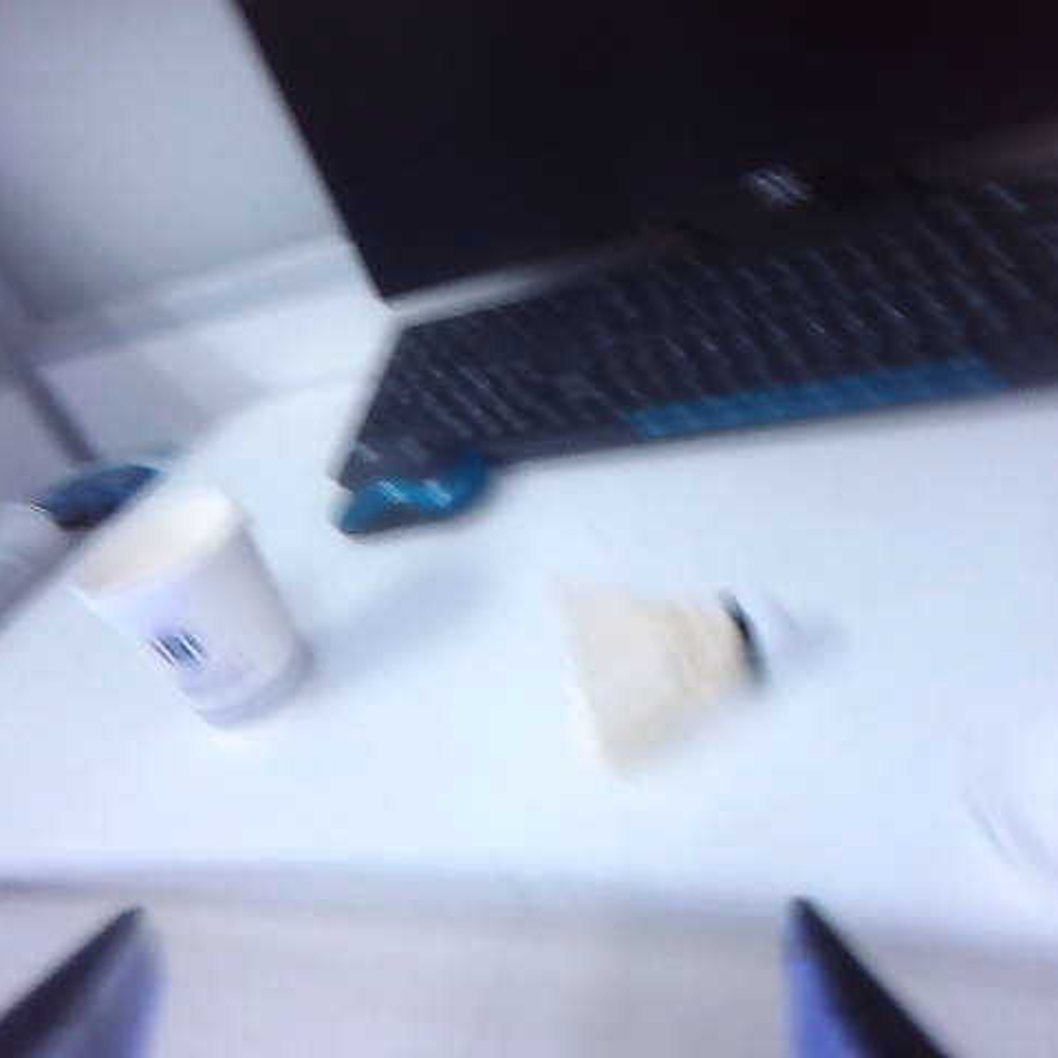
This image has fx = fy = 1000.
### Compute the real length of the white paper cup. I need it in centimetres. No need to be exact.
Around 11 centimeters.

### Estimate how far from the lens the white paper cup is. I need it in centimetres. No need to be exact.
Around 40 centimeters.

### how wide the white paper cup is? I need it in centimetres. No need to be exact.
Around 6 centimeters.

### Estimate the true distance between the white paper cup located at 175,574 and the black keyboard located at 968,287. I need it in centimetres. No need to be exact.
Around 39 centimeters.

